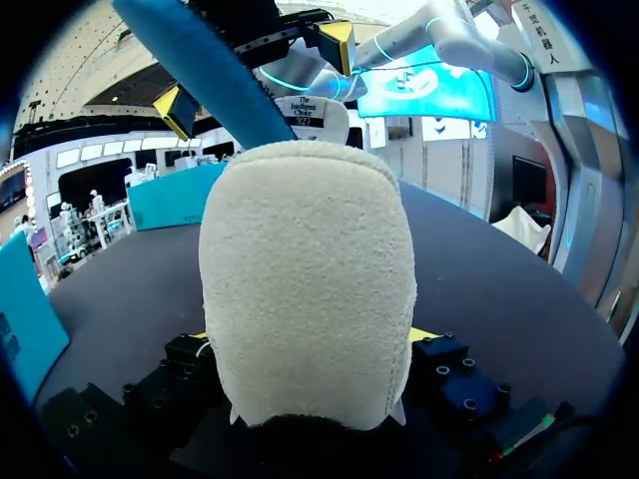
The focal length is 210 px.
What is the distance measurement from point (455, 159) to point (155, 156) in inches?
299.10

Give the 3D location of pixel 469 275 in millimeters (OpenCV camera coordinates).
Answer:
(173, 36, 193)

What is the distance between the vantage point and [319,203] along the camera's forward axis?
0.048m

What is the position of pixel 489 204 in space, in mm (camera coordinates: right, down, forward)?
(1560, -368, 1420)

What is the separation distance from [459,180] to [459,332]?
13.310 feet

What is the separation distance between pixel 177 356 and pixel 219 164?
0.564 meters

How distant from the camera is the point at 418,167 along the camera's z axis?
14.008 feet

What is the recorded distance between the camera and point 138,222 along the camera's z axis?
465 mm

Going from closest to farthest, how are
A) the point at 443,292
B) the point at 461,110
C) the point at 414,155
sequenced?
the point at 443,292
the point at 461,110
the point at 414,155

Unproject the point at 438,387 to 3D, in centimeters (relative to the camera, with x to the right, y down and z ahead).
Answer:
(3.6, 4.2, 4.4)

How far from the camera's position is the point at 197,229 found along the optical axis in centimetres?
42.2

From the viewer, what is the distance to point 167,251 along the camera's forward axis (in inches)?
12.30

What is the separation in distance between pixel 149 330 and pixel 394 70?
70.45 inches

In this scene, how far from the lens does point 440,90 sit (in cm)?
96.1

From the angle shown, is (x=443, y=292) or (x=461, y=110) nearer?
(x=443, y=292)

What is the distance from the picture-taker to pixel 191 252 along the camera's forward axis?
0.995ft

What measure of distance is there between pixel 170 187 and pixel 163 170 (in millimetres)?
6663

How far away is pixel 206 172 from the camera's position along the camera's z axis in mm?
449

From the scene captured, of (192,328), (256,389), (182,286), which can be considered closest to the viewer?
(256,389)

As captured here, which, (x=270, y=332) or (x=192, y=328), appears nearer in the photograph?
(x=270, y=332)

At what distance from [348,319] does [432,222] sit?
0.390m

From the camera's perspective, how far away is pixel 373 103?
127.2 cm

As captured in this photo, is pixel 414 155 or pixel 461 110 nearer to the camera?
pixel 461 110
